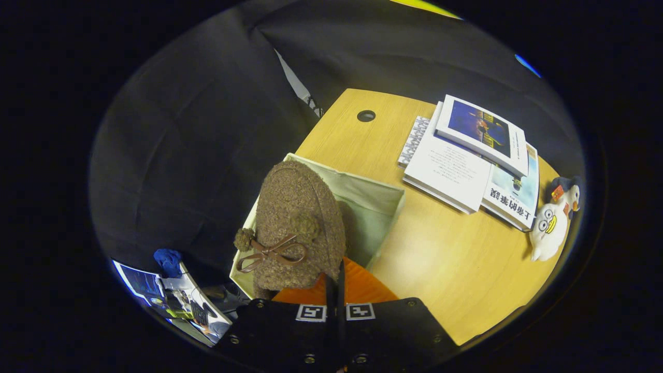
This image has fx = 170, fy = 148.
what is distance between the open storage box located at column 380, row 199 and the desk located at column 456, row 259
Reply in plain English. The 3D distance between the open storage box located at column 380, row 199 and the desk located at column 456, row 259 comes to 24.1 centimeters.
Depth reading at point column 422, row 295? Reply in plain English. Point column 422, row 295 lies at roughly 26.8 centimeters from the camera.
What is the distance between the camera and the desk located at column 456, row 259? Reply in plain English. The desk located at column 456, row 259 lies at roughly 27.5 centimeters from the camera.
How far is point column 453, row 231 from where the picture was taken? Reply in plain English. In this image, the depth of point column 453, row 231 is roughly 30.0 centimeters.
